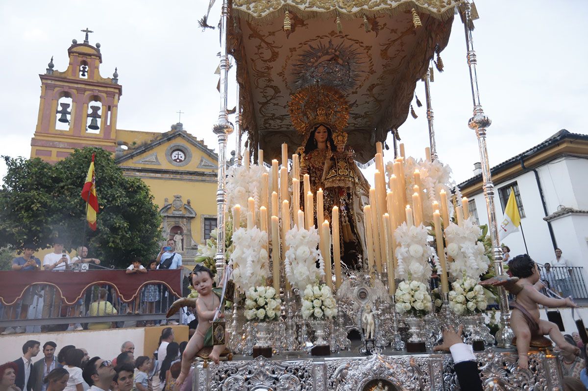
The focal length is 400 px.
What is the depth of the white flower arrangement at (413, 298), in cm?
333.8
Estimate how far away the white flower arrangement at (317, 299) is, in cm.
326.4
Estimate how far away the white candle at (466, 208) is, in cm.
393.3
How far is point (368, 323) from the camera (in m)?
3.375
